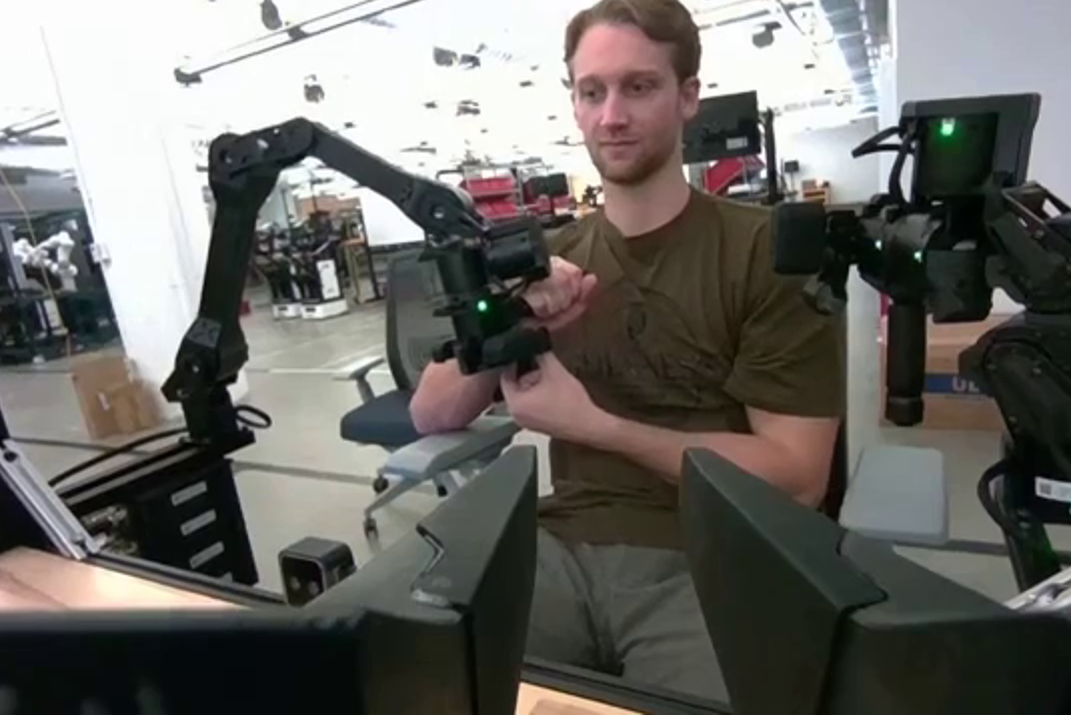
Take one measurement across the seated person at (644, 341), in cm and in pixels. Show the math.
Real size ≈ 30.8 cm
Endpoints: (526, 292), (837, 421)
Size in the image = √((837 − 526)² + (421 − 292)²) = 337 px
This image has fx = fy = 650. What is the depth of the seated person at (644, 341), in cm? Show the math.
Depth = focal length × real size ÷ size in the image = 650 × 30.8 ÷ 337 = 59.4 cm
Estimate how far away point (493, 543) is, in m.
0.07
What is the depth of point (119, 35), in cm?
319.6
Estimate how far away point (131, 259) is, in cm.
334.5
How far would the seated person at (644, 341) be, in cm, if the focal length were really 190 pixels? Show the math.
Depth = focal length × real size ÷ size in the image = 190 × 30.8 ÷ 337 = 17.4 cm
